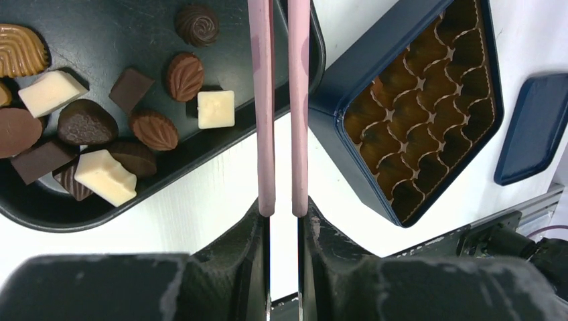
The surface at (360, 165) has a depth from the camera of 9.8 in.
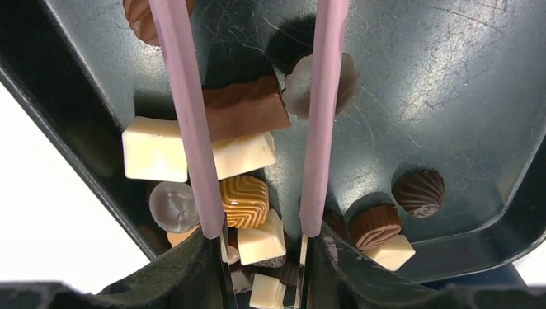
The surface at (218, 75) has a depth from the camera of 5.9 in.
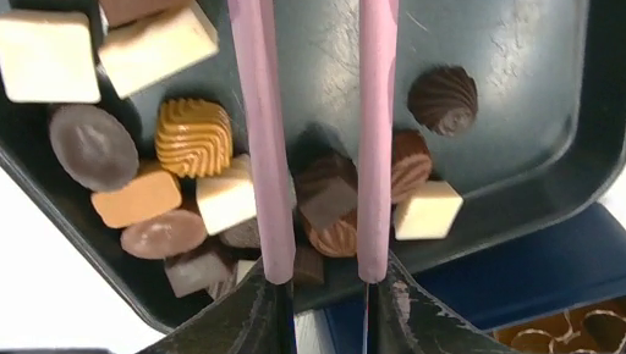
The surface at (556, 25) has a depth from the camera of 8.5 in.
